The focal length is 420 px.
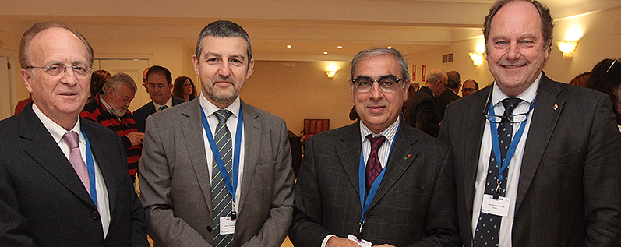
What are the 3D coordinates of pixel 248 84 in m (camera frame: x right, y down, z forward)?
(-2.19, -1.37, 14.59)

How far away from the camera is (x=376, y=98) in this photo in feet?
5.67

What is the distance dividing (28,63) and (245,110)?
81 cm

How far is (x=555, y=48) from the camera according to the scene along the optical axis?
6.37 meters

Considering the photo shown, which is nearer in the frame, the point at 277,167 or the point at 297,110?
the point at 277,167

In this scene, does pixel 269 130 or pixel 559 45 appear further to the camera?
pixel 559 45

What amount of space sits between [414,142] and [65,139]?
4.47ft

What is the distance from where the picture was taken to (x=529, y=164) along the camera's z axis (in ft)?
5.19

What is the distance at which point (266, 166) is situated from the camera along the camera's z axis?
5.69 feet

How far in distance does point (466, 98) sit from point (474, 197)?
0.48 metres

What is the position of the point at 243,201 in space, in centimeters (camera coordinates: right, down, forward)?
(-27, 31, 167)

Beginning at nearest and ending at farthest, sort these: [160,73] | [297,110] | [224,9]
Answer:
[160,73]
[224,9]
[297,110]

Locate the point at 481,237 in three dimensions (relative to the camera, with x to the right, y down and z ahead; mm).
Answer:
(680, 452, 1670)

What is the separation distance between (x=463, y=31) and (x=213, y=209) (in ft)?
27.3

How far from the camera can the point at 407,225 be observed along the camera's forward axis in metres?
1.72

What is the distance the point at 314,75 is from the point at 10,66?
994 cm

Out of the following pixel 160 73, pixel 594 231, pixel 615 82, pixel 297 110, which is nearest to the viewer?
pixel 594 231

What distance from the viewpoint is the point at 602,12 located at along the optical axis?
17.8 feet

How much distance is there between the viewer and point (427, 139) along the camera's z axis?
182cm

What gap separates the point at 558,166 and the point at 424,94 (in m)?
3.80

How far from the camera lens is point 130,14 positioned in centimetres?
541

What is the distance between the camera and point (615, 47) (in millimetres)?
5191

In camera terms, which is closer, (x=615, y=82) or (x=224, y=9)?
(x=615, y=82)
